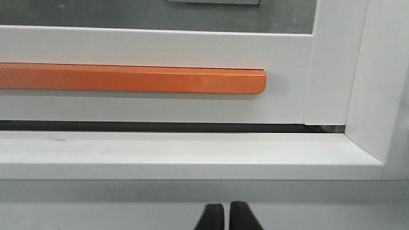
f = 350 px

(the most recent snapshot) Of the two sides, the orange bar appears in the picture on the left.
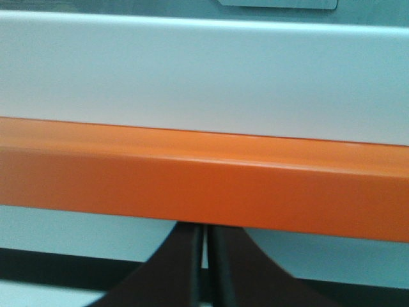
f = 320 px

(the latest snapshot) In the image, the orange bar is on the right.
